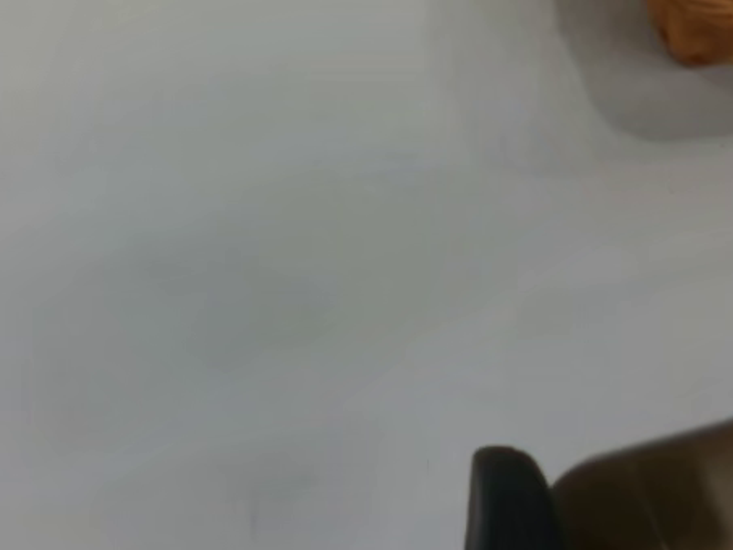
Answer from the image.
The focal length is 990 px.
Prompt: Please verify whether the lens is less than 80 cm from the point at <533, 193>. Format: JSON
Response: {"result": true}

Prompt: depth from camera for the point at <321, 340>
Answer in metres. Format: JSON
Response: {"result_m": 0.400}

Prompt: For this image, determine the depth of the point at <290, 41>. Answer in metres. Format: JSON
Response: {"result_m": 0.463}

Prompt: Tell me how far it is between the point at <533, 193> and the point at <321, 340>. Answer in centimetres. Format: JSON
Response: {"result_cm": 11.3}

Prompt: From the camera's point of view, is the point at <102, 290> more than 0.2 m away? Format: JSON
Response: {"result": true}

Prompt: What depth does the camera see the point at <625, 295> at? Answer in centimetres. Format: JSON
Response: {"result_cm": 41.0}

